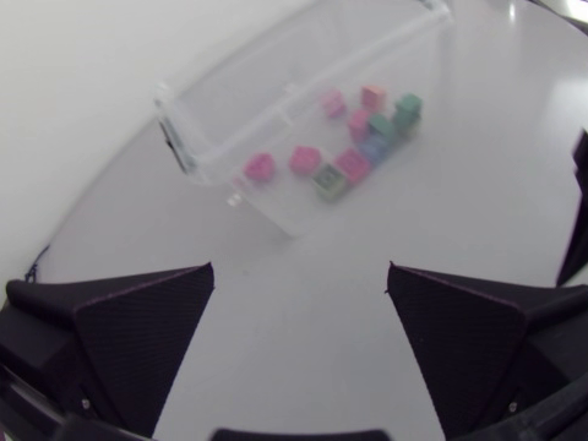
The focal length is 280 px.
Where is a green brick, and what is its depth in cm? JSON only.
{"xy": [331, 184], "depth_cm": 30.4}
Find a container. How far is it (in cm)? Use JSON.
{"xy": [348, 56], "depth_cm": 17.5}
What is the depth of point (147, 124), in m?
0.58
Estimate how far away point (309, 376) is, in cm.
23.6
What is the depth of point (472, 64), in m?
0.38
